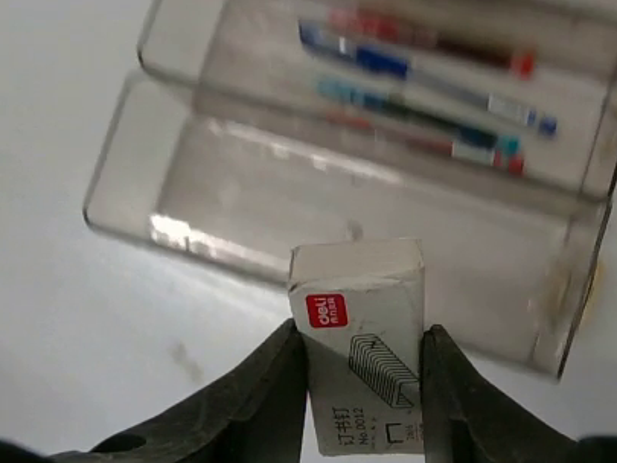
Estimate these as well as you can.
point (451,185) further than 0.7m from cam nope
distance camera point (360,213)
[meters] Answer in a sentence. The distance between the lens and point (360,213) is 0.322m.
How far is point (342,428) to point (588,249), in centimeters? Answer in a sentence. The vector from point (342,428) to point (588,249) has a length of 14.9cm.
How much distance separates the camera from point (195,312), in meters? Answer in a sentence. From the lens, point (195,312) is about 0.336m away.
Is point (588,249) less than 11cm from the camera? nope
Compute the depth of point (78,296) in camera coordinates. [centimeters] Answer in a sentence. In this image, the depth of point (78,296) is roughly 35.2cm.
